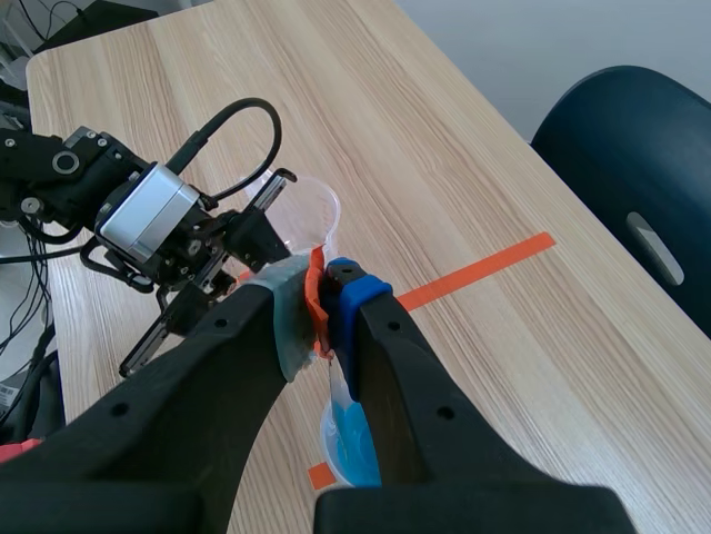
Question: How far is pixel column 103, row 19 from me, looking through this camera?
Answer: 1242 millimeters

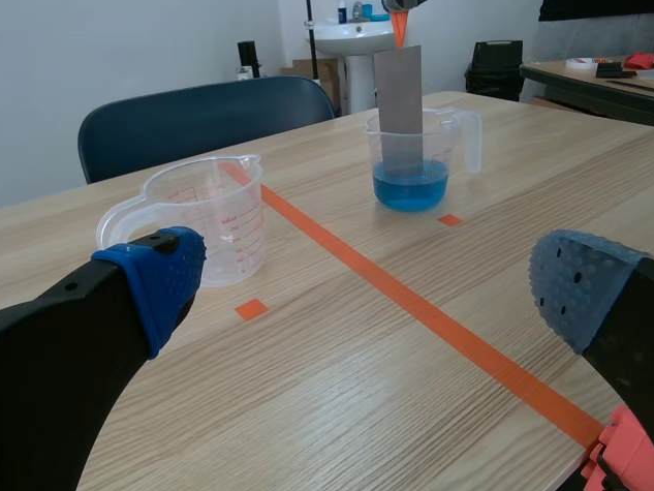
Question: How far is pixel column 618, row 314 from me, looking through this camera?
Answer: 81 millimeters

